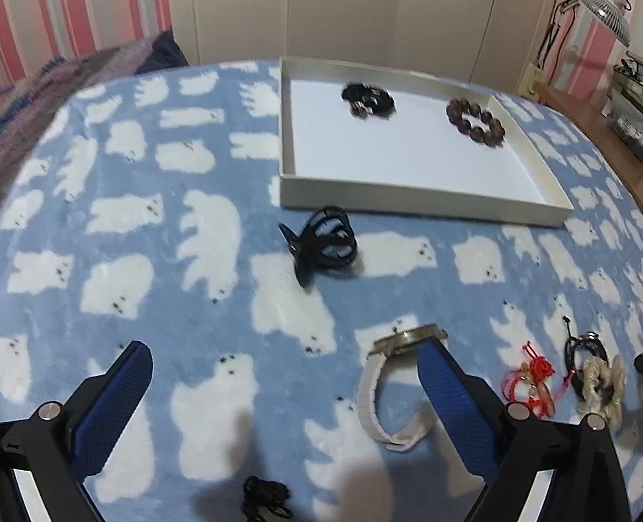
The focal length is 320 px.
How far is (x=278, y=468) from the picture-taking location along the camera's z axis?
15.8cm

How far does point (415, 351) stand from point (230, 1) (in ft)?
3.70

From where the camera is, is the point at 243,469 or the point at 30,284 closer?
the point at 243,469

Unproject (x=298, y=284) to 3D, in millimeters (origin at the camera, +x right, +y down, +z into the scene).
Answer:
(-16, 16, 225)

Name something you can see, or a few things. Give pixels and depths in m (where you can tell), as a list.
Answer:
- brown bead bracelet (476, 116)
- red knot charm (531, 381): 0.203 m
- lamp (608, 13)
- flower hair tie (601, 385)
- white-strap watch (390, 391): 0.193 m
- white tray (419, 192): 0.253 m

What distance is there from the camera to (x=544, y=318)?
24.0 cm

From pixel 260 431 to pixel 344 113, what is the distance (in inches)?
13.20

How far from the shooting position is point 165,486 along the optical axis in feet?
0.45

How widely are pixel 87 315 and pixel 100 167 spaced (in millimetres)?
165

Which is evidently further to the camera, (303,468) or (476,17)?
(476,17)

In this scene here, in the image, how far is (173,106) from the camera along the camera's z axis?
32.6cm

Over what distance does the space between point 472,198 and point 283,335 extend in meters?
0.20

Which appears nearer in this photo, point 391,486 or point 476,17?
point 391,486

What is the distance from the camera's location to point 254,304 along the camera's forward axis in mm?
212

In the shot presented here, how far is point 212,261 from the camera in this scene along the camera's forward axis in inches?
8.81

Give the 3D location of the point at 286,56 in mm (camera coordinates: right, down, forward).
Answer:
(-107, -737, 998)

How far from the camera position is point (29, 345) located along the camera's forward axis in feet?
0.52

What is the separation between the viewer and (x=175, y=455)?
0.15 meters
